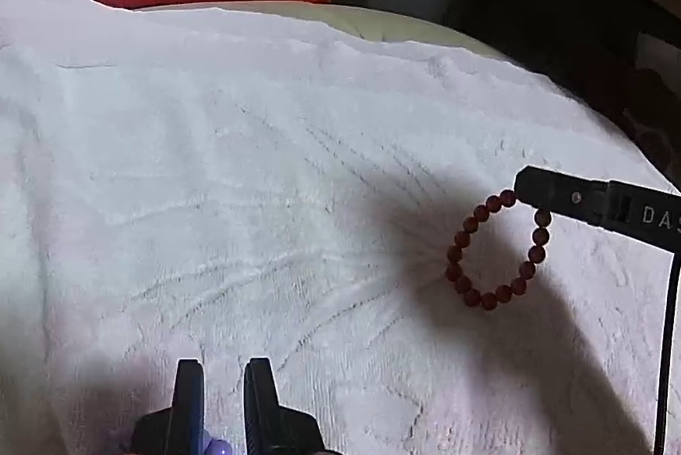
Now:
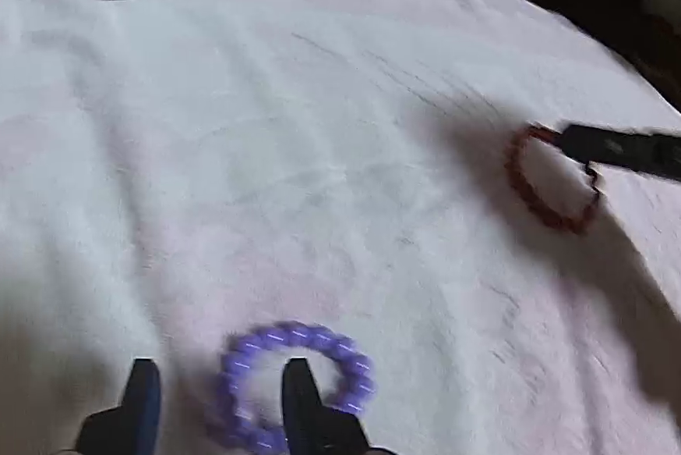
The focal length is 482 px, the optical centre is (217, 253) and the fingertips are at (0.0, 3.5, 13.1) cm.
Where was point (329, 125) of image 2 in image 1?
[253, 211]
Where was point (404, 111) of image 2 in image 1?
[339, 194]
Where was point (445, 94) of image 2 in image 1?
[388, 172]
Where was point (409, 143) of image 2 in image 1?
[335, 232]
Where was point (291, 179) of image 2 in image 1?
[200, 273]
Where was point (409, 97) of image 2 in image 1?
[348, 177]
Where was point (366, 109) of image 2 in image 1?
[296, 193]
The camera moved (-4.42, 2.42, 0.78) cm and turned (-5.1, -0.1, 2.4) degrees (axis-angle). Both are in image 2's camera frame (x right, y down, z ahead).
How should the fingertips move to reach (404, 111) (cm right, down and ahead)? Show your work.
Same point in image 1: (339, 194)
Lens distortion: too large to triangulate
Depth ≈ 27.4 cm
Right of the camera ≈ 11.6 cm
Down from the camera ≈ -8.8 cm
From the fingertips = (right, down, depth) - fingertips = (11.6, -8.8, 27.4) - (0.0, 3.5, 13.1) = (11.6, -12.3, 14.3) cm
Between the fingers? no
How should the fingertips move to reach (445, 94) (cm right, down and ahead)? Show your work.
Same point in image 1: (388, 172)
Lens distortion: too large to triangulate
Depth ≈ 29.1 cm
Right of the camera ≈ 15.6 cm
Down from the camera ≈ -10.9 cm
From the fingertips = (right, down, depth) - fingertips = (15.6, -10.9, 29.1) - (0.0, 3.5, 13.1) = (15.6, -14.4, 16.0) cm
Between the fingers? no
